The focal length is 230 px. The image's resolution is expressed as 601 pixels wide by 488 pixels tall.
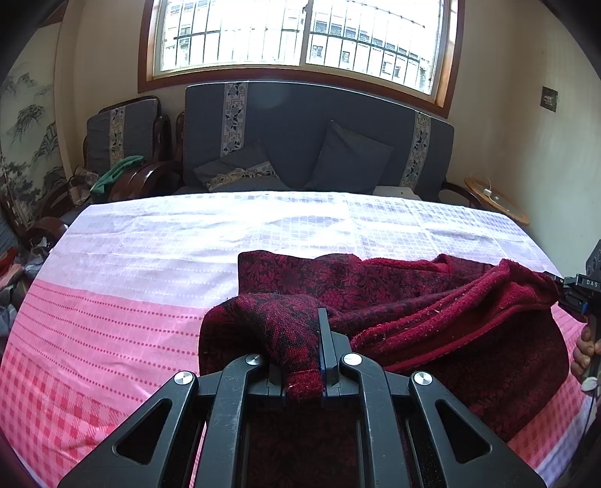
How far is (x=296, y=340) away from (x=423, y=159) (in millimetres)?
1391

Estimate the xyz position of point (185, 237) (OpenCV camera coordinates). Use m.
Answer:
(-0.173, -0.024, 0.314)

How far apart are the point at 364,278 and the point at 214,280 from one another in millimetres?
172

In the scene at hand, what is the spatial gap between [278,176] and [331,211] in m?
0.781

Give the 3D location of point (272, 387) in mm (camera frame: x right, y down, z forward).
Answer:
(-10, 46, 70)

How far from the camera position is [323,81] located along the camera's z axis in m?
1.001

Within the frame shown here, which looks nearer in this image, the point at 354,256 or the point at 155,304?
the point at 155,304

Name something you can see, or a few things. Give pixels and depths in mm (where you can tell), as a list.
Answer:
- dark red patterned knit garment [394, 296]: 225 mm
- wooden armchair [124, 149]: 891 mm
- barred window [300, 33]
- dark grey sofa [300, 142]: 1046 mm
- small round side table [495, 202]: 962 mm

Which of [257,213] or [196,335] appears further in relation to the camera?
[257,213]

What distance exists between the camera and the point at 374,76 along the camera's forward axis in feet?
3.456

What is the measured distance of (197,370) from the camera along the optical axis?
177mm

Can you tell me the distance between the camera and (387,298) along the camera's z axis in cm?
22.1

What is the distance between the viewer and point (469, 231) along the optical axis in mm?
450

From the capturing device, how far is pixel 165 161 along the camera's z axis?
2.864ft

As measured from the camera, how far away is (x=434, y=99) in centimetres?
115.3

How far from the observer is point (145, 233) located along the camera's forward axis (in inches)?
12.25

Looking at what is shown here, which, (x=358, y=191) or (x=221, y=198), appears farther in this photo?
(x=358, y=191)

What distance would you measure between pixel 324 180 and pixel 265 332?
1056 mm
